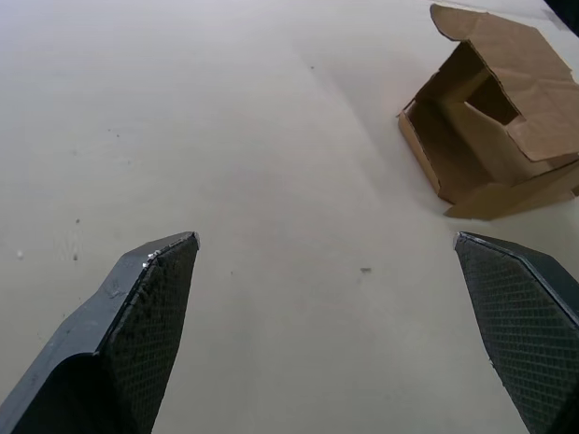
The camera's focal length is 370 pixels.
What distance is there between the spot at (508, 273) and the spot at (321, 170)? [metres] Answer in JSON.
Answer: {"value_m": 0.128}
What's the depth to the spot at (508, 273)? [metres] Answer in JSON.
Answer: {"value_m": 0.076}
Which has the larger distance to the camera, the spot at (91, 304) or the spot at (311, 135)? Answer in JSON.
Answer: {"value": "spot at (311, 135)"}
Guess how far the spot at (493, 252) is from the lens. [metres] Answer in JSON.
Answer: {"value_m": 0.082}
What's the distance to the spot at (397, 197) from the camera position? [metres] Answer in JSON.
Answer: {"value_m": 0.206}
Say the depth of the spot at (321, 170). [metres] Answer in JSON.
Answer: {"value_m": 0.195}
